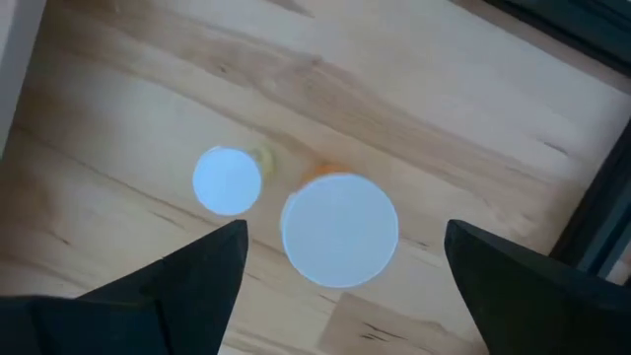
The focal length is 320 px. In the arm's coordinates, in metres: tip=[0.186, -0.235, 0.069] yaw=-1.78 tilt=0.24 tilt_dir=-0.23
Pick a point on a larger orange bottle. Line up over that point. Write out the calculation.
Larger orange bottle: pixel (339, 229)
Going straight down, the gripper lands at: (347, 227)
Offset right in the picture ≈ -0.003 m
Offset up in the picture ≈ -0.001 m
Picture right, in the arm's axes = (cos(yaw), sin(yaw)) = (cos(-1.78), sin(-1.78)) = (-0.208, -0.978)
Picture up, in the arm's axes = (-sin(yaw), cos(yaw)) = (0.978, -0.208)
Move = offset right · picture right + offset up · picture up = -0.003 · (-0.208, -0.978) + (-0.001) · (0.978, -0.208) = (0.000, 0.003) m
Target = tip + move = (0.186, -0.235) + (0.000, 0.003) = (0.186, -0.232) m
Distance to move = √(0.000² + 0.003²) = 0.003 m
Lined up to begin with (within 0.02 m)? 0.003 < 0.02, so yes
